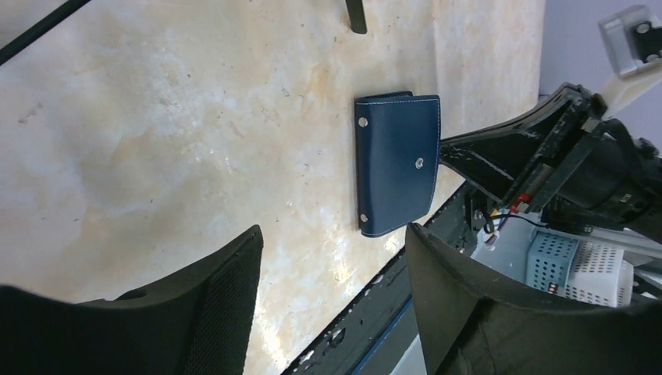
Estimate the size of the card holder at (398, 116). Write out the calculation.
True span: about 10.9 cm
Edges: (396, 92), (400, 227)
Span in pixels = sqrt((400 - 396)^2 + (227 - 92)^2) = 135 px
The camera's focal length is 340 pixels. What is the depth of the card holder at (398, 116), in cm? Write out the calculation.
Depth = focal length * true span / span in pixels = 340 * 10.9 / 135 = 27.5 cm
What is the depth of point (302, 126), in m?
0.209
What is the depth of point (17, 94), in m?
0.112
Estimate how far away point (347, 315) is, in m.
0.279
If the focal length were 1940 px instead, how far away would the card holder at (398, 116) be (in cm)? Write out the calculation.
Depth = focal length * true span / span in pixels = 1940 * 10.9 / 135 = 156.6 cm
